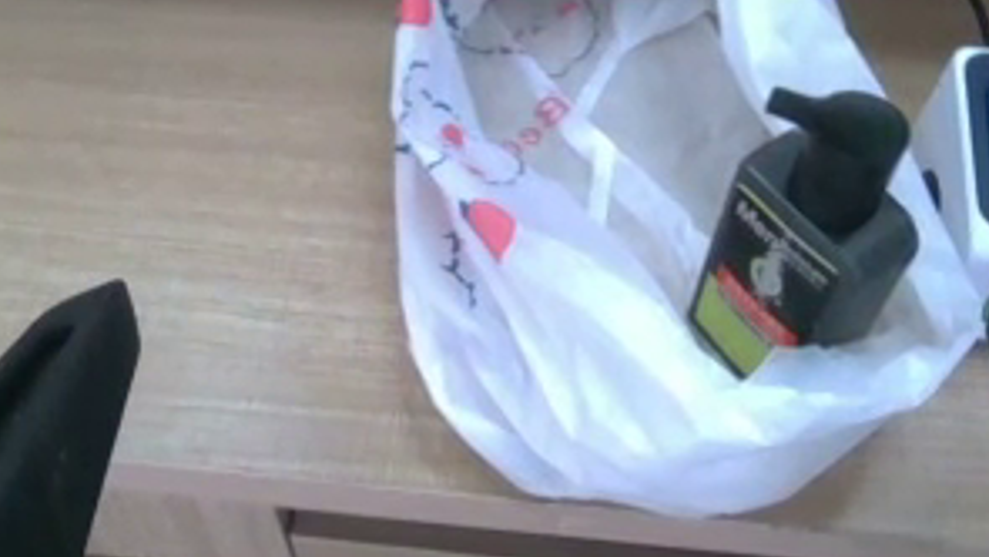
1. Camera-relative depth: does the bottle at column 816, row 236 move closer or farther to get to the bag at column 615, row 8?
farther
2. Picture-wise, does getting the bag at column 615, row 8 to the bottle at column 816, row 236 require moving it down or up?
down
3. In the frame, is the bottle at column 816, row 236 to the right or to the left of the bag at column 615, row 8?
right
